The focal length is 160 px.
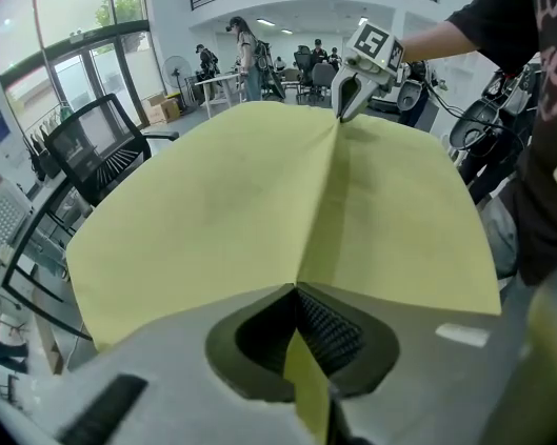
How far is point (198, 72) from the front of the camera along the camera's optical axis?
276.1 centimetres

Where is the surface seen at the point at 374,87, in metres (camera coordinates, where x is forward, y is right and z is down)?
(0.201, 0.173, -0.245)

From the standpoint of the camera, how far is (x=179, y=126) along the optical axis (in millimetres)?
2535

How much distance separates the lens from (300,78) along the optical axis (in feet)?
8.29

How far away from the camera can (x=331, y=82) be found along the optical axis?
7.160ft

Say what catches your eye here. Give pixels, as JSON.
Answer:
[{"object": "cloth", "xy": [264, 195]}]

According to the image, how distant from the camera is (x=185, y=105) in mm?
3221

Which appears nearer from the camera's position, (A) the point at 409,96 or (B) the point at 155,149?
(A) the point at 409,96

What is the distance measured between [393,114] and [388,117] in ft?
1.27

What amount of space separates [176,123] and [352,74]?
3830 mm

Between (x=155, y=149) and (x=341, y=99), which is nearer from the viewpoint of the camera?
(x=341, y=99)

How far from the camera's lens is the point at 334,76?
2.07 meters

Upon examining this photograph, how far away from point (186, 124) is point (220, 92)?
82.61 inches

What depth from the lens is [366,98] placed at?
8.79 inches

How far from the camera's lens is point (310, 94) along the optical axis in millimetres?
2867

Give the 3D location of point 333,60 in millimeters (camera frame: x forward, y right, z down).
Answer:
(3142, 1538, -4756)

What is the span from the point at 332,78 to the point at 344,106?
10.165 ft
